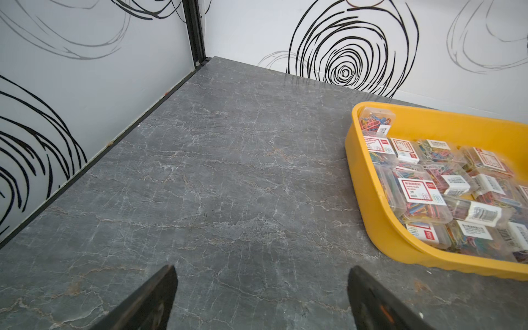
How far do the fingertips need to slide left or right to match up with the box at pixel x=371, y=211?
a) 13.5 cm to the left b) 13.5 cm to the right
b)

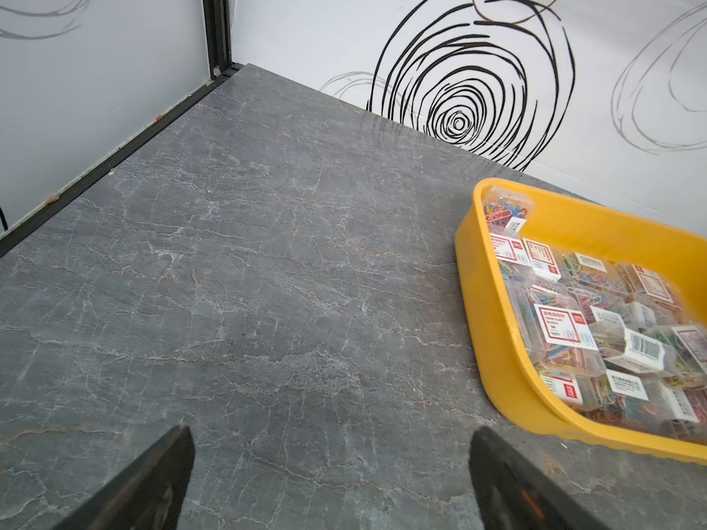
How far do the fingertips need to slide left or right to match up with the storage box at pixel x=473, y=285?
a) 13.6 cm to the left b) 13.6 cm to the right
b)

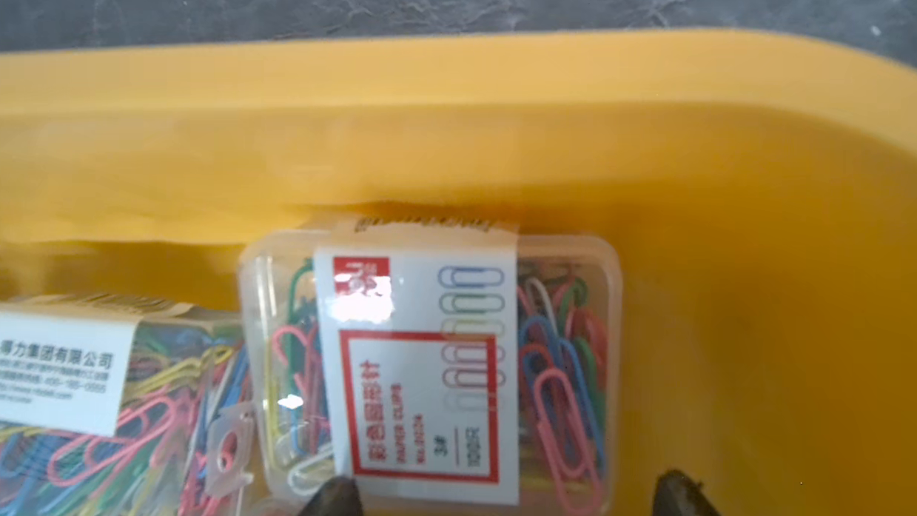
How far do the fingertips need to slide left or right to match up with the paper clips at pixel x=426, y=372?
1.6 cm to the left

